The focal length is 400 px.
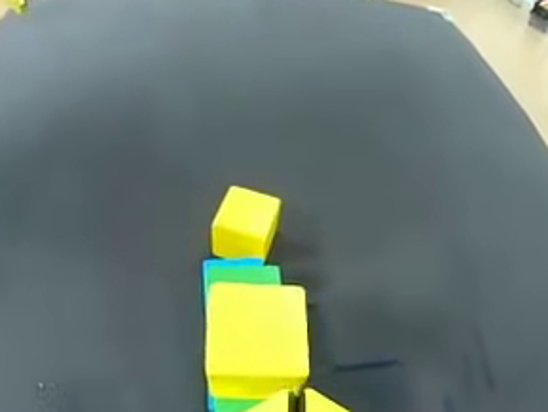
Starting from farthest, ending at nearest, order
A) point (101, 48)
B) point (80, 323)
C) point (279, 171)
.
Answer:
1. point (101, 48)
2. point (279, 171)
3. point (80, 323)

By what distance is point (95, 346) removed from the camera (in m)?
0.188

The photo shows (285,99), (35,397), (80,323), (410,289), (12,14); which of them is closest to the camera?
(35,397)

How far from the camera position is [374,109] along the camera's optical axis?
0.345 m

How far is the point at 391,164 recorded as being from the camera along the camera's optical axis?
11.82 inches

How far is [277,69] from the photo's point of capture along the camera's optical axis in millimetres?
367

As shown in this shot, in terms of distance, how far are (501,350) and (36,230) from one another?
1.003ft

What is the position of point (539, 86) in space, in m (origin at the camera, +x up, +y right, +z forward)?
(0.833, 1.685, 2.110)

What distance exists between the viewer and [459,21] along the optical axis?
2.554 meters

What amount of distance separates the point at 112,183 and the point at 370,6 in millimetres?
441

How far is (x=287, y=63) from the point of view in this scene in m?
0.376

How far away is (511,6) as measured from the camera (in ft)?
10.797

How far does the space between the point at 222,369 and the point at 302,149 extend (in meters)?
0.214

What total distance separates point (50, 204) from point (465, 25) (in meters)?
3.063

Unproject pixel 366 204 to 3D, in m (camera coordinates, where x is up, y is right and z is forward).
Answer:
(0.002, 0.063, 0.270)

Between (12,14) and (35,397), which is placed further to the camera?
(12,14)

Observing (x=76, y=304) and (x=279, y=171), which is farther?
(x=279, y=171)

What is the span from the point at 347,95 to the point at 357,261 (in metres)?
0.176

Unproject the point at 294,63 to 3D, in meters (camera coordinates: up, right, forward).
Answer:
(0.140, 0.018, 0.377)

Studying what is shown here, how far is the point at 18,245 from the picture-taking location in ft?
0.721

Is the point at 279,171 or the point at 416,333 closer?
the point at 416,333

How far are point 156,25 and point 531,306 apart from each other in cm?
45.2

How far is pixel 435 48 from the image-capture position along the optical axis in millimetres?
454
